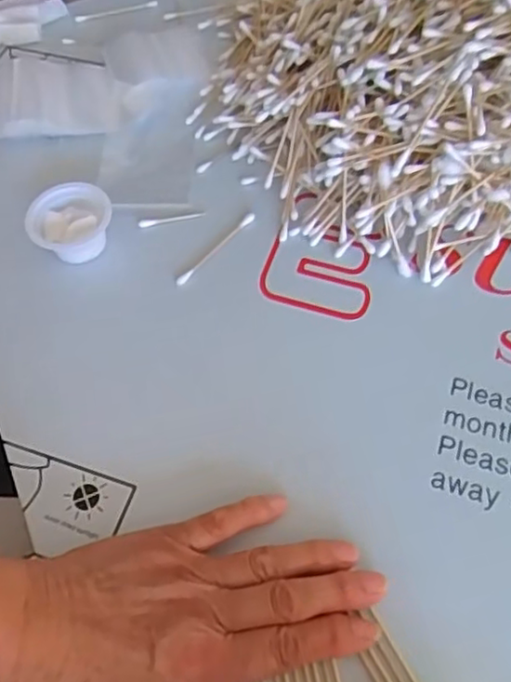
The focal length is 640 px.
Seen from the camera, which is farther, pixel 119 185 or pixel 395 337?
pixel 119 185

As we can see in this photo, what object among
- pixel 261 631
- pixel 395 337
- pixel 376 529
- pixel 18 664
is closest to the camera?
pixel 18 664

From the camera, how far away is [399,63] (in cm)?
37.6

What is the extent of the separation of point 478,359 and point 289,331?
0.363 feet

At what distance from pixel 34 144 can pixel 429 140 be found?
0.279 metres

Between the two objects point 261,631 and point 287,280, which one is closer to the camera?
point 261,631

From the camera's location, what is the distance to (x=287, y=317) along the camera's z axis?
395 mm

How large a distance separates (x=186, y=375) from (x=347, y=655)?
0.173 meters

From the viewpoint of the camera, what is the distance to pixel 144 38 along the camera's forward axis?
20.12 inches

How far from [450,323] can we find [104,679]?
0.265 metres

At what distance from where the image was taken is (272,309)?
39.9 centimetres

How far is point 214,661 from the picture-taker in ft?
0.914

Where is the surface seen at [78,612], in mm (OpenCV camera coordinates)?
(-77, 118, 278)

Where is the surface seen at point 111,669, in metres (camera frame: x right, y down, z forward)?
(-0.060, 0.137, 0.268)

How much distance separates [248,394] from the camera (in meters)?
0.378

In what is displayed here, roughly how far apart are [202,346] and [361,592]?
16.7 cm

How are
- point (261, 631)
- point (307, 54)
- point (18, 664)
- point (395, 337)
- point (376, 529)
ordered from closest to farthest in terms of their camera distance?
1. point (18, 664)
2. point (261, 631)
3. point (376, 529)
4. point (395, 337)
5. point (307, 54)

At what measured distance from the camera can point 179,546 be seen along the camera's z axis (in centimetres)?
30.9

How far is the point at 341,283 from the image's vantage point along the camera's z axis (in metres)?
0.405

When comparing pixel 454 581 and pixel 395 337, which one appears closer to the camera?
pixel 454 581

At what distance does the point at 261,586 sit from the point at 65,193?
0.271 meters

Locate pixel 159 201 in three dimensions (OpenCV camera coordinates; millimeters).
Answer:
(-67, -97, 440)

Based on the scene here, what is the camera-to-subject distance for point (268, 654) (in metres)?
0.287
